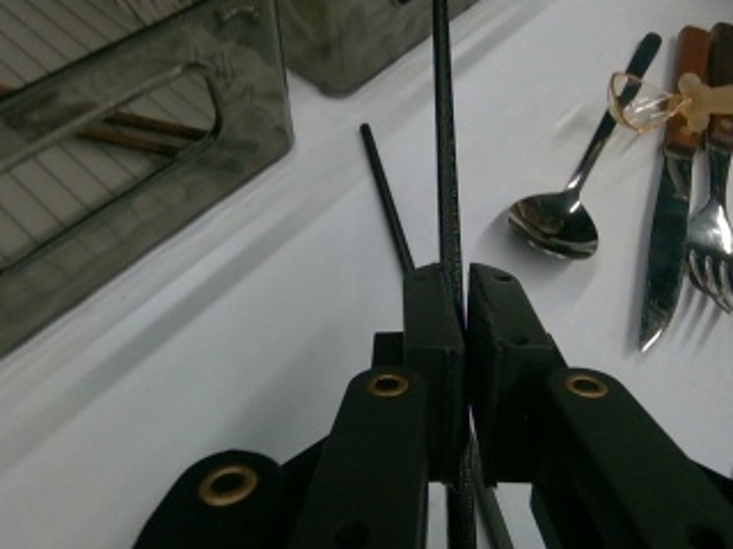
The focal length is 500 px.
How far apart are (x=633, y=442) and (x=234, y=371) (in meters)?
0.138

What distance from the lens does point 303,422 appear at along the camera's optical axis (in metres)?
0.164

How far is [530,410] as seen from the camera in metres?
0.076

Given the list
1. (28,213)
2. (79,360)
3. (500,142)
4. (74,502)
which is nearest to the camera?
(74,502)

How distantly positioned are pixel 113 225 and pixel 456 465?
14.0cm

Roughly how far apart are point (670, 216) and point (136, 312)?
0.211 meters

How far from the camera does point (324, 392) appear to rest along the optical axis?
169 mm

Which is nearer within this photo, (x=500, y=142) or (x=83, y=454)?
(x=83, y=454)

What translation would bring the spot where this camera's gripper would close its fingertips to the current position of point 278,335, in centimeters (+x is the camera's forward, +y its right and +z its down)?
(6.6, -5.1, 1.4)

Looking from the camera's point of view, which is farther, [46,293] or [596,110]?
[596,110]

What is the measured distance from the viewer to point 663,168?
0.689 feet

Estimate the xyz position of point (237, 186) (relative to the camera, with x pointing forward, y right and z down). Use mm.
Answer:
(206, -51, -36)

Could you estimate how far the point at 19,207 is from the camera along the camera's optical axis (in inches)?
7.92

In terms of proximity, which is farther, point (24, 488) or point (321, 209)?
point (321, 209)

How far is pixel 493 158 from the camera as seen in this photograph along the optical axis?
0.219 m

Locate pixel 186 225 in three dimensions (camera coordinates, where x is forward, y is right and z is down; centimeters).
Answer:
(19.9, -6.9, -1.9)

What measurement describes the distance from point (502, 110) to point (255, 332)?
154 millimetres

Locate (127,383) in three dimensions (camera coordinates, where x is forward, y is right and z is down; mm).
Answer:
(170, -78, 36)

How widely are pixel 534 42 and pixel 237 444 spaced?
24.3 cm

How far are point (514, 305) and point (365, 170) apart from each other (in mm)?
140

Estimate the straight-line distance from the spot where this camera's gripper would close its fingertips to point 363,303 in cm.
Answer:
7.5

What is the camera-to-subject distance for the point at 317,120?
0.748 ft

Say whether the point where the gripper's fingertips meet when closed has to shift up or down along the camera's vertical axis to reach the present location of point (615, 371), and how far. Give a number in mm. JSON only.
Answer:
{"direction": "down", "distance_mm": 28}

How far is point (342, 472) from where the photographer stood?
0.184 feet

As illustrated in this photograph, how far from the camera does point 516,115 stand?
232 millimetres

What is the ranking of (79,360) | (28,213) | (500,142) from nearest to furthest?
(79,360) < (28,213) < (500,142)

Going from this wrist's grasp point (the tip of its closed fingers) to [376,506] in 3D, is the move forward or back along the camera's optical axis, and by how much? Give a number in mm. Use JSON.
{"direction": "back", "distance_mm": 61}
